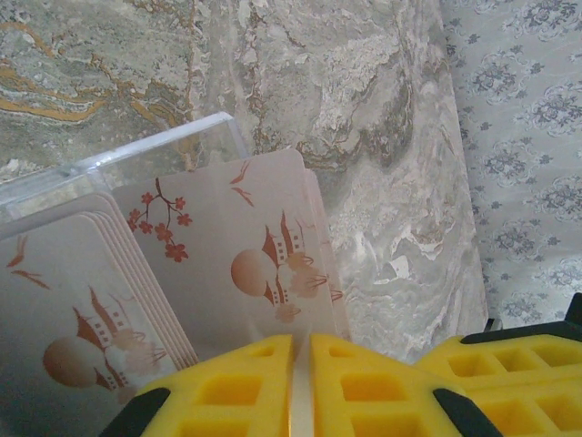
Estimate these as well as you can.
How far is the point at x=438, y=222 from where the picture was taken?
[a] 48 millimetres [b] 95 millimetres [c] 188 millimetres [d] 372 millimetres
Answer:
[d] 372 millimetres
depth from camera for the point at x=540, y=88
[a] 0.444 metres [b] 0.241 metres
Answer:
[a] 0.444 metres
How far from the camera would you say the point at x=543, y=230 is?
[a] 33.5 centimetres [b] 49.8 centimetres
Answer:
[b] 49.8 centimetres
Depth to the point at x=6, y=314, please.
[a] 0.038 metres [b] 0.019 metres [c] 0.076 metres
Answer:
[c] 0.076 metres
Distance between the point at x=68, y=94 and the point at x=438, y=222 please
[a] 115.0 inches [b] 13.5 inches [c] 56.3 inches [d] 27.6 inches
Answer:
[b] 13.5 inches
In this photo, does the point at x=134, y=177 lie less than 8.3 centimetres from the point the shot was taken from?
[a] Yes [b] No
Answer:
[b] No
